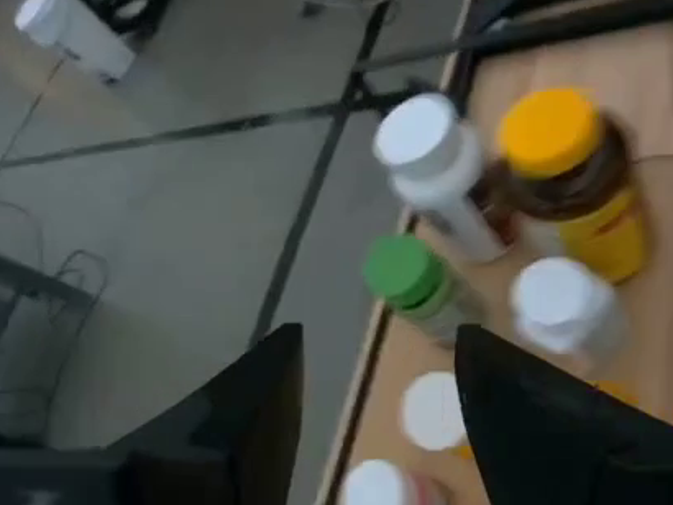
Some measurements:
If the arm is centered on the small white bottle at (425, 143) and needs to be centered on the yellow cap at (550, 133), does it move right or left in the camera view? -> right
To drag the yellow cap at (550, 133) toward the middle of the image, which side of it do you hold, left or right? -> left
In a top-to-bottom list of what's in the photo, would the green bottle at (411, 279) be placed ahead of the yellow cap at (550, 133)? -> no
